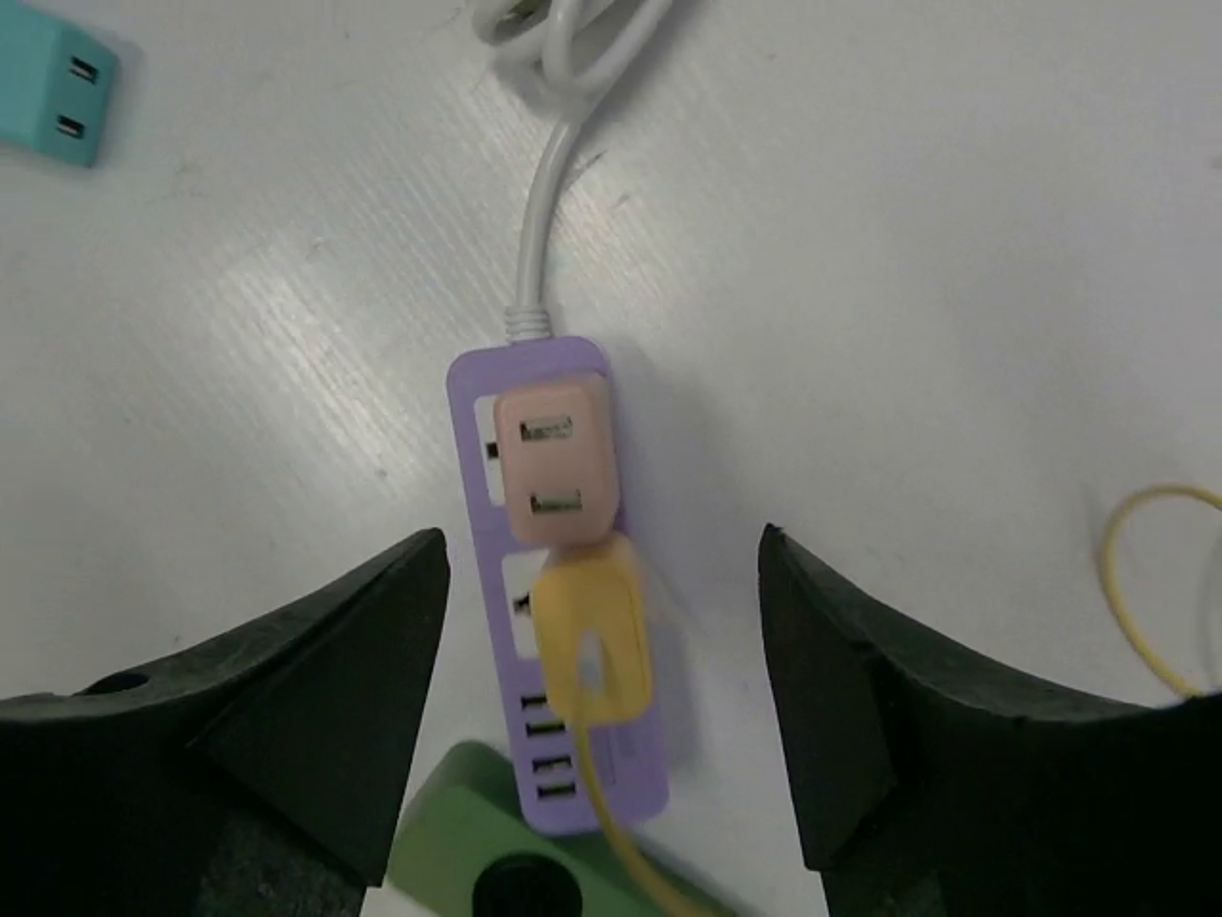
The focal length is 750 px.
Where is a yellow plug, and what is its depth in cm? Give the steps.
Pixel: (587, 593)
Endpoints: (579, 550), (601, 722)
Apparent span = sqrt((601 - 579)**2 + (722 - 550)**2) = 173 px
Actual span ~ 4.6 cm
Depth = focal length * actual span / apparent span = 750 * 4.6 / 173 = 19.9 cm
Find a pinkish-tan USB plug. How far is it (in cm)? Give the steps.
Pixel: (554, 425)
Endpoints: (549, 381), (569, 544)
Apparent span = sqrt((569 - 549)**2 + (544 - 381)**2) = 164 px
Actual span ~ 4.0 cm
Depth = focal length * actual span / apparent span = 750 * 4.0 / 164 = 18.3 cm
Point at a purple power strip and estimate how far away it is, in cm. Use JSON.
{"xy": [631, 755], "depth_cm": 24.1}
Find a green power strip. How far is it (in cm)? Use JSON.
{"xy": [468, 858], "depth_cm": 24.7}
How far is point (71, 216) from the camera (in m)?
0.25
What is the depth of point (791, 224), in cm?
24.7
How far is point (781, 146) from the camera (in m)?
0.24
